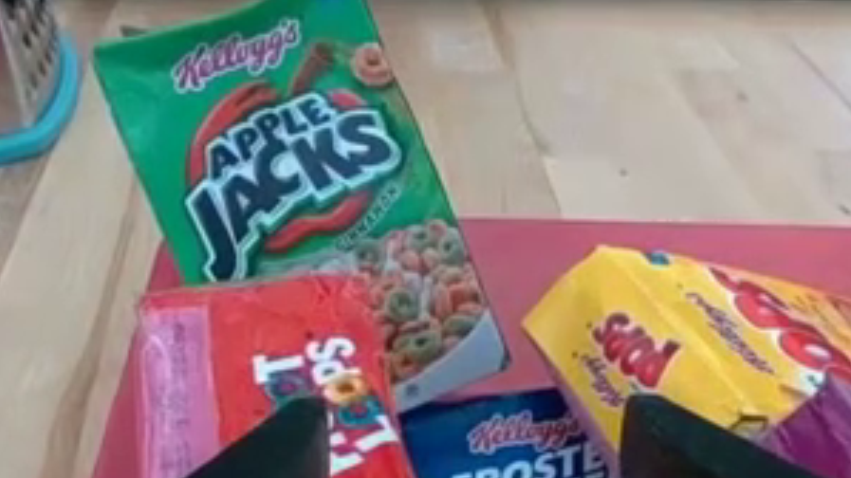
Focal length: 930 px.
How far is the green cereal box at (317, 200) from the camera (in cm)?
24.2
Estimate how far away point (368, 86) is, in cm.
23.9
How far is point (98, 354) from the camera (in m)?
0.328
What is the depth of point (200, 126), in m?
0.238
